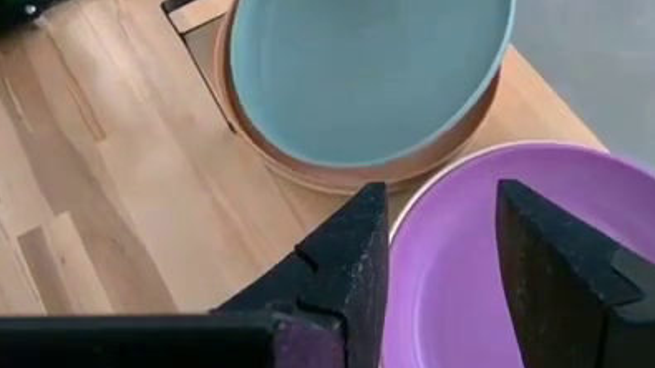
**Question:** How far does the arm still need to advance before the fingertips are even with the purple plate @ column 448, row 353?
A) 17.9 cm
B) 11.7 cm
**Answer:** B)

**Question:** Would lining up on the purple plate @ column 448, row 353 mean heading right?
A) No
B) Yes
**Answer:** B)

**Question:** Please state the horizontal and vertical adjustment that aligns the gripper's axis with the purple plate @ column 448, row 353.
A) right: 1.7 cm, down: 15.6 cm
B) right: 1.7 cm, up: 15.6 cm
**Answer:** A)

